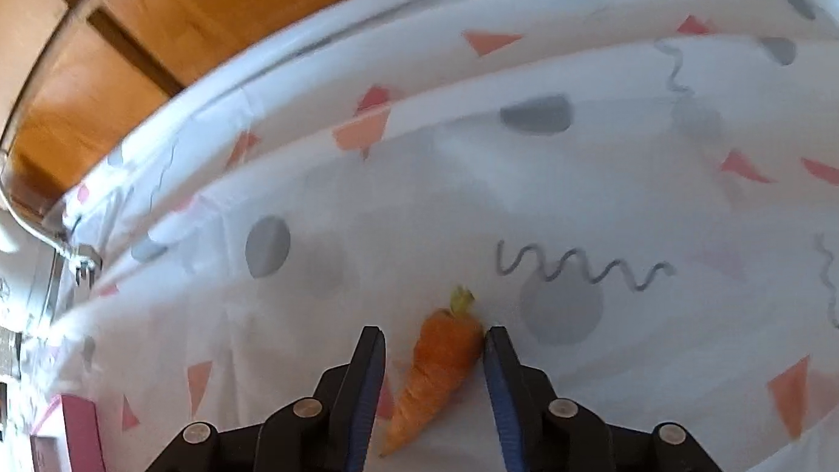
[request] How wide is the carrot located at [448, 346] where the fingers would close on it? Report lengths in cm. Reply in plain English.
[reply] The true width of the carrot located at [448, 346] is 1.8 cm.
[request] Find the distance between the carrot located at [448, 346] and the camera. Report lengths in cm. Reply in plain English.
[reply] The carrot located at [448, 346] appears at a camera distance of 12.0 cm.
